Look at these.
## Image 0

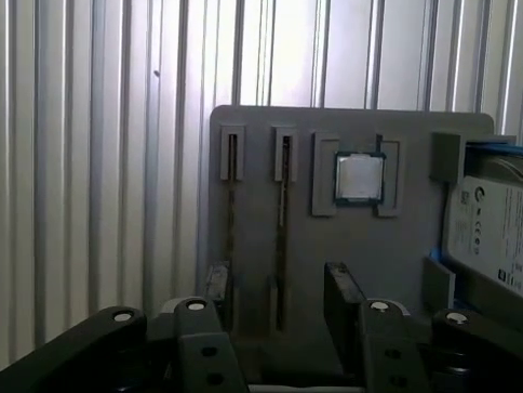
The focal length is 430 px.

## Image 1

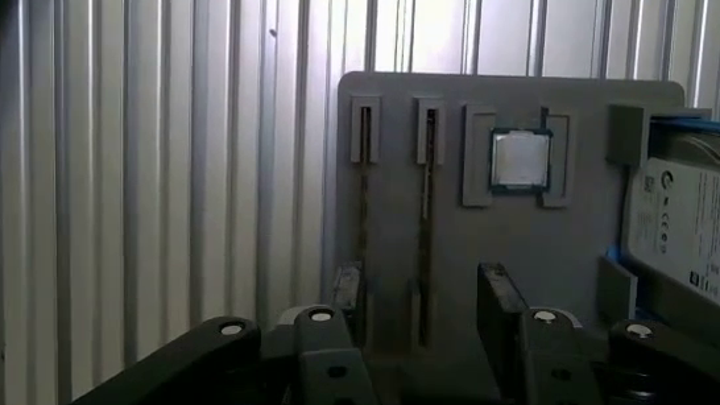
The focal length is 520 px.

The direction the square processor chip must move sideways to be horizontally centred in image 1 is left.
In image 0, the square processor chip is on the right.
